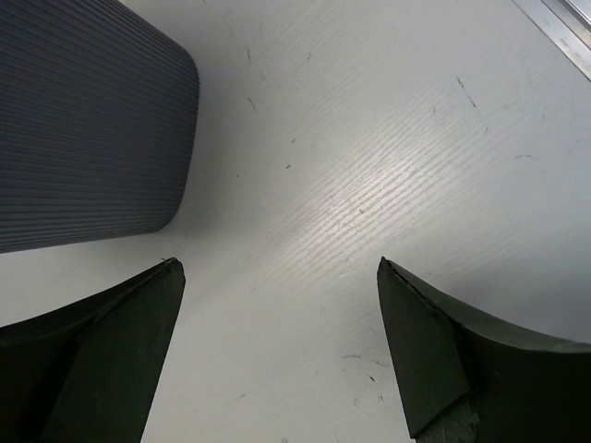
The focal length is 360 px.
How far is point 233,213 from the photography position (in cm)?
32.8

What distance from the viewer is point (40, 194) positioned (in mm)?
226

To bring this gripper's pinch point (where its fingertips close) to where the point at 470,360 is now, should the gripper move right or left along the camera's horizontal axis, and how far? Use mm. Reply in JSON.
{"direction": "right", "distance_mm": 41}

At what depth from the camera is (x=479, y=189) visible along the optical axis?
241 millimetres

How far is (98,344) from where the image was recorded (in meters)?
0.085

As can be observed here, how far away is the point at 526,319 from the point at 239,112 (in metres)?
0.274

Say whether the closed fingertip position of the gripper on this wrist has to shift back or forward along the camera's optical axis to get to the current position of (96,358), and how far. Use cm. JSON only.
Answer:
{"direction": "back", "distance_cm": 6.6}

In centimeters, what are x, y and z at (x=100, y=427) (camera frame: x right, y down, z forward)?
(-4.7, 4.9, 8.7)

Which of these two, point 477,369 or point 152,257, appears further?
point 152,257

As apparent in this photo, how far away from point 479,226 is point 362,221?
81 mm

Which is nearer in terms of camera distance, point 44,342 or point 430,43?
point 44,342

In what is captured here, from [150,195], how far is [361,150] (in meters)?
0.182

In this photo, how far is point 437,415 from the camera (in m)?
0.088

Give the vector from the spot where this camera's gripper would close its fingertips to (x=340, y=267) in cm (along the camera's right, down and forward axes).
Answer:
(4.1, 1.5, 13.5)

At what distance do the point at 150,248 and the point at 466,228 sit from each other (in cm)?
29.8

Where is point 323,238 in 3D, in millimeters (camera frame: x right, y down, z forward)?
(22, 9, 291)

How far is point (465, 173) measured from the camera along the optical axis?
24.4cm

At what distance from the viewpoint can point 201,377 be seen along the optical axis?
0.348m

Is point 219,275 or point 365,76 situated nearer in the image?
point 365,76

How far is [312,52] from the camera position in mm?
292

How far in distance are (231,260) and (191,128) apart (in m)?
0.130

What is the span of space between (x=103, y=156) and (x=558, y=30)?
311 mm

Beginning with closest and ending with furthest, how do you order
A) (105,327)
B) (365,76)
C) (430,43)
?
(105,327), (430,43), (365,76)

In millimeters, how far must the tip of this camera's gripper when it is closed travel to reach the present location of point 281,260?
159

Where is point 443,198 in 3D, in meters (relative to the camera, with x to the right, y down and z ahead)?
(0.103, -0.020, 0.251)

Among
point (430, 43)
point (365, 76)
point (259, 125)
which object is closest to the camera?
point (430, 43)

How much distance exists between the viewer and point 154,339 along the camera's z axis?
11.9 cm
